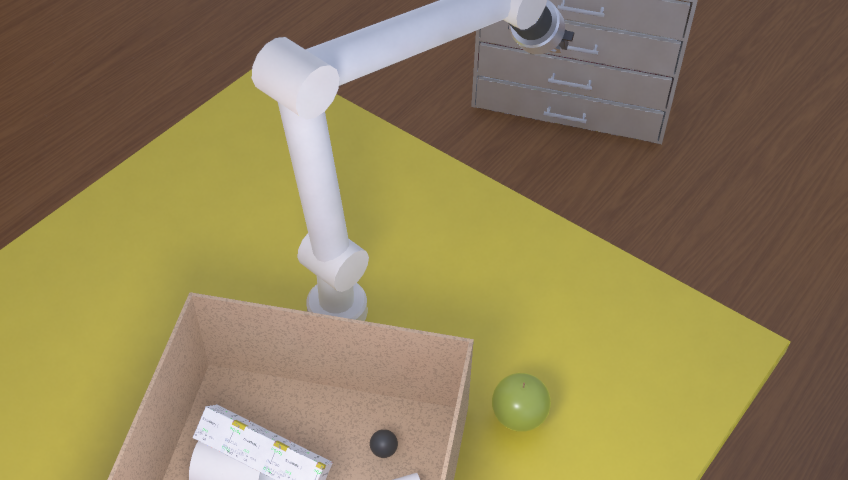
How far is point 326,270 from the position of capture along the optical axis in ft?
5.004

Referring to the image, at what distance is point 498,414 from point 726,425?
0.338 meters

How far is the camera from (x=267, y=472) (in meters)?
1.341

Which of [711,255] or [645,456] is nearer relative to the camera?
[645,456]

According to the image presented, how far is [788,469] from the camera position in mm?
2344

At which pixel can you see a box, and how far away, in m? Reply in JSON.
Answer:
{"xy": [258, 447], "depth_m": 1.346}

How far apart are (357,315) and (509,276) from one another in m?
0.266

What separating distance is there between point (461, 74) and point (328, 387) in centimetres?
182.3

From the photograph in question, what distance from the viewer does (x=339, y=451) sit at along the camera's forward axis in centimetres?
149.8

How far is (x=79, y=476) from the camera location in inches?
57.87

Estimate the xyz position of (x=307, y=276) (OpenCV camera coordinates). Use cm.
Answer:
(-18.8, 5.9, 171.2)

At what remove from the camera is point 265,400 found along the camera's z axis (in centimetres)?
155.2

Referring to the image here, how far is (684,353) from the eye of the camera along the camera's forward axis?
5.318 feet

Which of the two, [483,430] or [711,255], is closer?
[483,430]

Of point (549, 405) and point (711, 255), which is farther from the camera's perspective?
point (711, 255)

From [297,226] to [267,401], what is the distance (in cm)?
34.9

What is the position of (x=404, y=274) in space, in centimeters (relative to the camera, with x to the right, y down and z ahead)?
(-3.2, 5.6, 171.7)

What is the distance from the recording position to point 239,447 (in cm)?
135.2
